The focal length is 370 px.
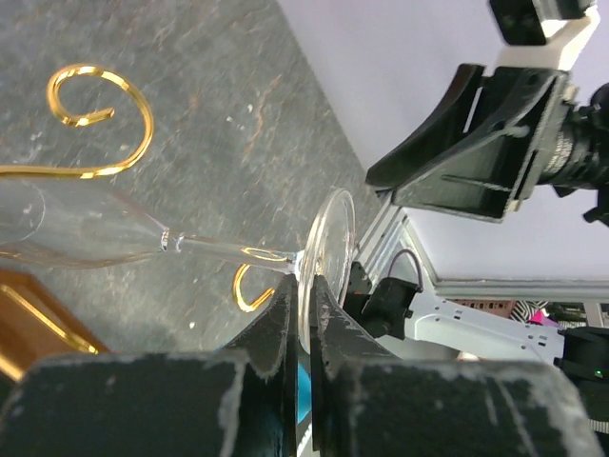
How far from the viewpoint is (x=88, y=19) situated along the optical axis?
406mm

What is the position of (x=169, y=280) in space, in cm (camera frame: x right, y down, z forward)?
(-16.9, 6.3, 44.4)

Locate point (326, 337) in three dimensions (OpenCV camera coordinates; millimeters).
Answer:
(4, 25, 84)

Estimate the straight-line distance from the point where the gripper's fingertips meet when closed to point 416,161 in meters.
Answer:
0.17

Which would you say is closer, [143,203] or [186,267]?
[143,203]

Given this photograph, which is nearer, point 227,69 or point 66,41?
point 66,41

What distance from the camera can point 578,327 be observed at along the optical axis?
458 millimetres

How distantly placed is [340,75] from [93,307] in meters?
0.58

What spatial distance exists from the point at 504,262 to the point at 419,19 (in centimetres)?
52.9

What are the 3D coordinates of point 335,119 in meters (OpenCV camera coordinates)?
(0.048, -0.208, 0.714)

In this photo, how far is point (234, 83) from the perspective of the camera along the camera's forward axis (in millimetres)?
546

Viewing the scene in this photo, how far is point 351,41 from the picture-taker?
0.66 meters

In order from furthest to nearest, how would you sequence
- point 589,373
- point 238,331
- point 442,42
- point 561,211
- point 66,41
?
point 561,211 > point 442,42 > point 589,373 > point 66,41 > point 238,331

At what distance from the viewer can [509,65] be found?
0.26 m

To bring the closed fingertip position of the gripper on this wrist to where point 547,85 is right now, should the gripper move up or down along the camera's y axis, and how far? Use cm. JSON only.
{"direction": "up", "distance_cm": 10.6}

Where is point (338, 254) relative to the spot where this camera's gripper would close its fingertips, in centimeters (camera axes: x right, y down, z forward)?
(1.4, -0.8, 0.2)

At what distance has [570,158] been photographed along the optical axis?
0.27 meters

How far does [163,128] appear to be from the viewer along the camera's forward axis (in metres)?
0.46

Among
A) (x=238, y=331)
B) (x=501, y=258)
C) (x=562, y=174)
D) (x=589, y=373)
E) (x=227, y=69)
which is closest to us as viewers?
(x=238, y=331)

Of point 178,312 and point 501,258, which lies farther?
point 501,258

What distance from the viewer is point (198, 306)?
18.39 inches

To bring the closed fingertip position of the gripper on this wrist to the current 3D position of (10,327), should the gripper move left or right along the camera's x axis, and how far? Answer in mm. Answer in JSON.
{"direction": "left", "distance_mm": 258}

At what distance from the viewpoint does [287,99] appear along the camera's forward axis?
623 millimetres

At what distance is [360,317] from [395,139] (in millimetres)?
370

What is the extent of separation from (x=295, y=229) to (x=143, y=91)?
0.29 meters

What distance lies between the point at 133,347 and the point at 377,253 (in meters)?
0.49

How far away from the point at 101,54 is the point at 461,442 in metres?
0.50
